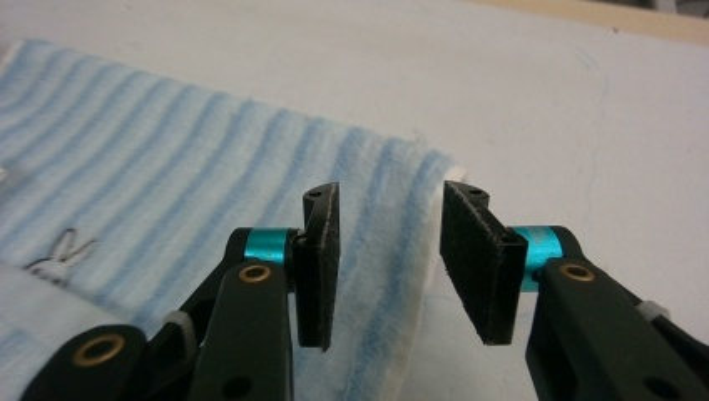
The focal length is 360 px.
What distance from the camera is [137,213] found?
15.5cm

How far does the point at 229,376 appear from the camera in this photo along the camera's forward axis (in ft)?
0.154

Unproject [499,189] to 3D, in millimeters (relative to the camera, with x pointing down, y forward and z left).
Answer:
(-5, 152, -61)

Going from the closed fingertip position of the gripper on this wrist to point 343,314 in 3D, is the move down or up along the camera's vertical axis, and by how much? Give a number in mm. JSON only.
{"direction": "down", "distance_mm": 31}

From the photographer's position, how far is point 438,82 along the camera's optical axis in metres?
0.194

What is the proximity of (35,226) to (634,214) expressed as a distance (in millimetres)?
247

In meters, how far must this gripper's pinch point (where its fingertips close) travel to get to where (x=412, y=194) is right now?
0.044

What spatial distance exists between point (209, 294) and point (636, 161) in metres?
0.178

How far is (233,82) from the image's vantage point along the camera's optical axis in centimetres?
20.4

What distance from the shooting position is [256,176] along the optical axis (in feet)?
0.535

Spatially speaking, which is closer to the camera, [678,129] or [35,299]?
[35,299]

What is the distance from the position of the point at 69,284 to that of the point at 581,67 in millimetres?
260

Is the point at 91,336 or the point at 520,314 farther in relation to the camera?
the point at 520,314

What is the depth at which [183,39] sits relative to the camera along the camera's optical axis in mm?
235

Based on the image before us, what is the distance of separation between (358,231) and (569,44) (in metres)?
0.172

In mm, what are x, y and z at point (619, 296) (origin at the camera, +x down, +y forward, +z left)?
(16, 61, -45)

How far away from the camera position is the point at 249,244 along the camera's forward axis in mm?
79

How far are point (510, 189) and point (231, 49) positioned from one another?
18.2 cm

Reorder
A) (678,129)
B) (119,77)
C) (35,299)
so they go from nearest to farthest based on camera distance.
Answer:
(35,299) → (678,129) → (119,77)

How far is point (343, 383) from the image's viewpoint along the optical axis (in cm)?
11.3

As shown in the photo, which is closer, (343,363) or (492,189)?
(343,363)

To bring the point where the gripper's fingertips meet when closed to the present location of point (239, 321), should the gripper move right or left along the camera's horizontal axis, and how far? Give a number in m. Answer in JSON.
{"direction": "left", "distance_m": 0.027}

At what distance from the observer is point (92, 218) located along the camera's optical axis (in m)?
0.155

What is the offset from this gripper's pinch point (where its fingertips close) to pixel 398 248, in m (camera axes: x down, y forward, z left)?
(0.010, 0.027, -0.008)

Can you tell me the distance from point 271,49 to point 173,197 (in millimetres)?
115

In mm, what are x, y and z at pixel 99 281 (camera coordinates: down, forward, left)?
(31, 137, 97)

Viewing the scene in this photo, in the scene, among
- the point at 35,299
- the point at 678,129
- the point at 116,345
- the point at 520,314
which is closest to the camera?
the point at 116,345
